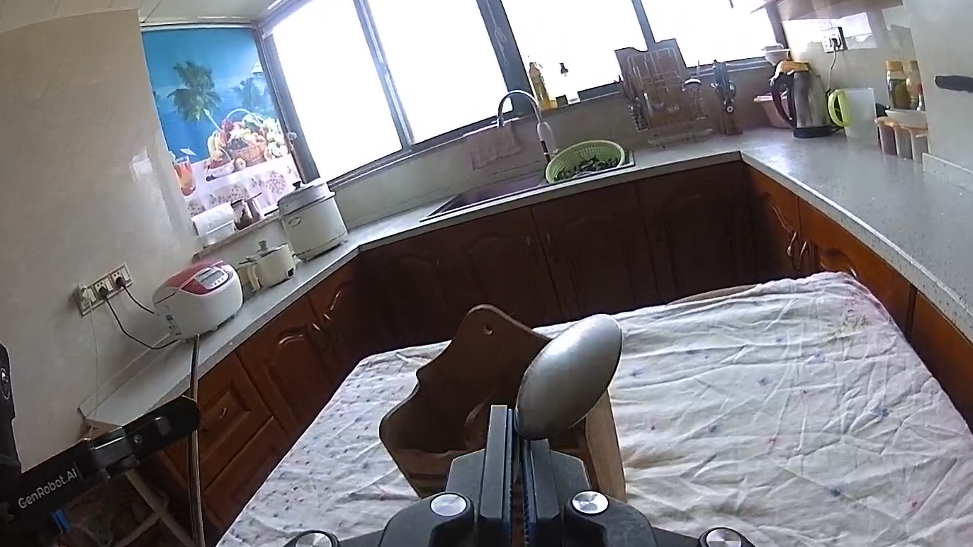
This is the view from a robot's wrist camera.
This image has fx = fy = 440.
A gripper closing on the dull steel spoon at [570, 378] needs an opening of about 1.9 cm.
The dull steel spoon at [570, 378] and the flowered tablecloth at [784, 428] sit about 32.6 cm from each other.
Along the camera's viewing axis, the flowered tablecloth at [784, 428] is 31.8 cm out.
The longest visible dimension of the dull steel spoon at [570, 378] is 3.8 cm.
